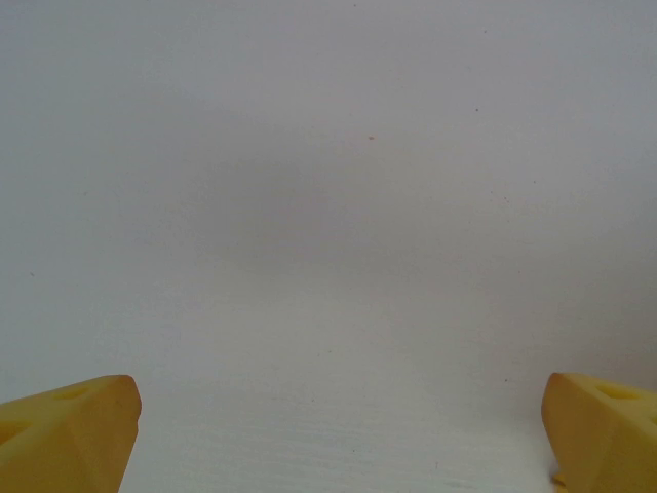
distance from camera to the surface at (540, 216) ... 27cm
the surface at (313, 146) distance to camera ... 27cm
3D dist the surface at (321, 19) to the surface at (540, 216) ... 21cm
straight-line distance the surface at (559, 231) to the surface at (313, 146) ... 18cm
